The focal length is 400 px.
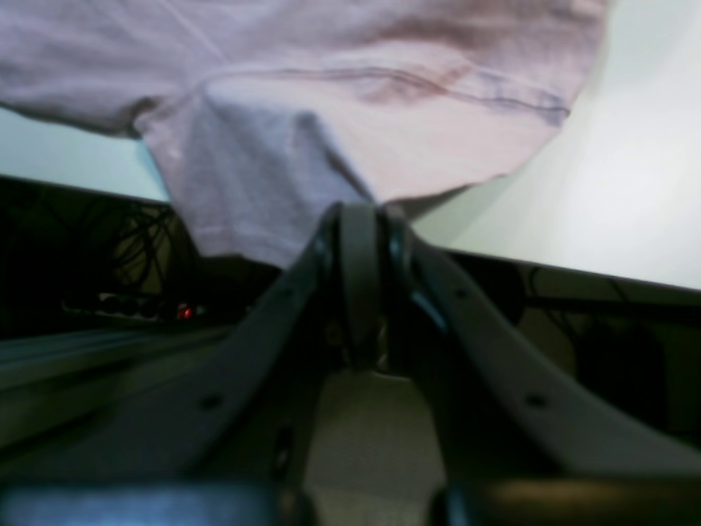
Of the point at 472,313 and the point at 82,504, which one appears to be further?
the point at 472,313

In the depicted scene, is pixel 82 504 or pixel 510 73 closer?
pixel 82 504

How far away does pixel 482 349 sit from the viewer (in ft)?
0.22

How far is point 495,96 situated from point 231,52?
0.14 metres

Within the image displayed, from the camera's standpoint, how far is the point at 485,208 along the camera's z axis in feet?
0.70

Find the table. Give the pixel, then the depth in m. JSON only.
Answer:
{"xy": [696, 168], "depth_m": 0.205}

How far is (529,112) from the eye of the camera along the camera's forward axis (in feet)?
0.64

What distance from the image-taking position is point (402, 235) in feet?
0.32

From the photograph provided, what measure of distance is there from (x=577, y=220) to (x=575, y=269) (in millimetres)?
27

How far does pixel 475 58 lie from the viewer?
0.20 metres

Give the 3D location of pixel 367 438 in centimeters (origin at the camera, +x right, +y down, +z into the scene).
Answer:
(4.2, 41.0, 93.4)

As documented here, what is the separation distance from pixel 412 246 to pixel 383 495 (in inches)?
39.02

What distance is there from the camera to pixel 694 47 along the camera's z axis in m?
0.21

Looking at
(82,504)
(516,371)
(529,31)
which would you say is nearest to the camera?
(82,504)

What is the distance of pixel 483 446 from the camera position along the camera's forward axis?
0.06 meters

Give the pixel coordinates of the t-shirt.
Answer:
[318,117]

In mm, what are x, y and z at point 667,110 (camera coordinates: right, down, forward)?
(174, -84, 207)

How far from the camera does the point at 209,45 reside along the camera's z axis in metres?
0.21

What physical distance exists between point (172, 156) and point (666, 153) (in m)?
0.26
